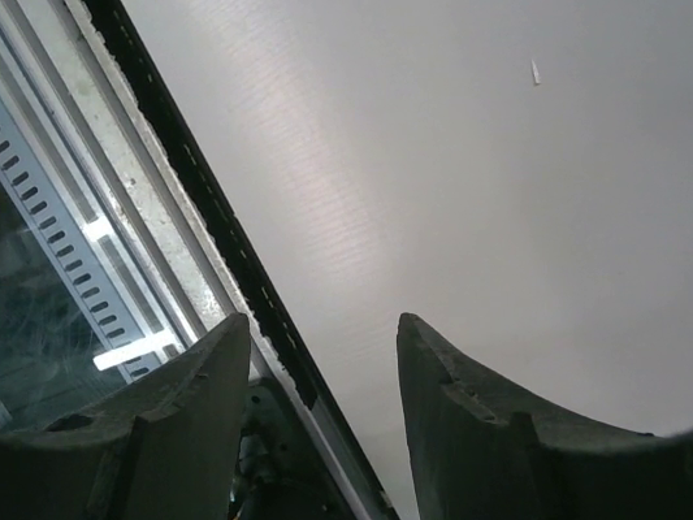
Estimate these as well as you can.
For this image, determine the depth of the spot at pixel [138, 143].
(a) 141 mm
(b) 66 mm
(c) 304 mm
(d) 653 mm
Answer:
(c) 304 mm
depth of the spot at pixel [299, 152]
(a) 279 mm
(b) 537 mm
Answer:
(a) 279 mm
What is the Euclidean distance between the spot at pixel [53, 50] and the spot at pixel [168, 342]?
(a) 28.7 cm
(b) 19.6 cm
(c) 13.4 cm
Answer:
(b) 19.6 cm
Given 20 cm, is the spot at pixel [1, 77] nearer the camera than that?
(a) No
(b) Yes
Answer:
(a) No
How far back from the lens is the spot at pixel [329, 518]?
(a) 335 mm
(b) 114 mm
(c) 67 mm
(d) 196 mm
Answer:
(a) 335 mm
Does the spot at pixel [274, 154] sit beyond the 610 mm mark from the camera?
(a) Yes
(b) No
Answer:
(b) No
